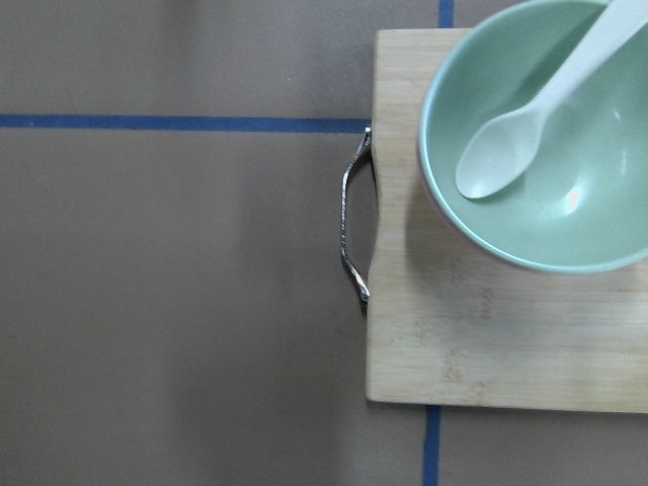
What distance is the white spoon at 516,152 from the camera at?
Roughly 26.3cm.
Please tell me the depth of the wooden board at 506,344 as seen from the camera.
Roughly 29.1cm.
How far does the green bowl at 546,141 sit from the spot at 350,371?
Roughly 18.6cm.
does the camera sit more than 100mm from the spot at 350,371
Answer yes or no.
Yes.
